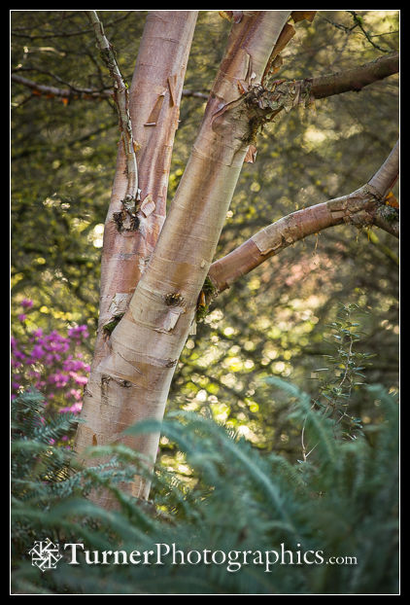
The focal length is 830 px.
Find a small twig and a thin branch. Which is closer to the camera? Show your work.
Small twig: at (120, 108), depth ≈ 195.4 cm
Thin branch: at (85, 92), depth ≈ 302.3 cm
Depths: 195.4 < 302.3
Closer to the camera: small twig
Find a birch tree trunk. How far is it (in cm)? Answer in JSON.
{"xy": [196, 213], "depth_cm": 172.5}
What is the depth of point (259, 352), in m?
3.577
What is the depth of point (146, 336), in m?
1.785
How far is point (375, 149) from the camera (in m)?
3.600
